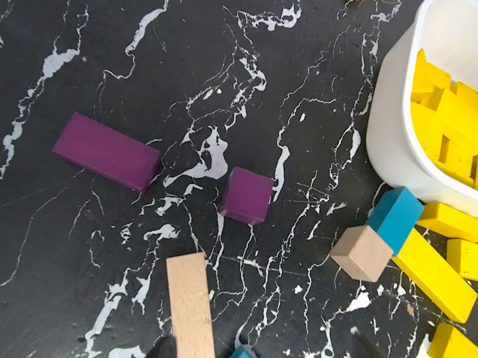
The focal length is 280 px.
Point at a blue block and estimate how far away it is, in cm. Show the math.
Location: (397, 211)
Edges: (381, 238), (410, 192)
Apparent span = √((410 - 381)² + (238 - 192)²) = 54 px
Actual span ≈ 4.6 cm
Depth = focal length · actual span / apparent span = 280 · 4.6 / 54 = 23.9 cm
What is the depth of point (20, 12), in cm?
20.1
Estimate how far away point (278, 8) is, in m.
0.26
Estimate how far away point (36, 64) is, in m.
0.20
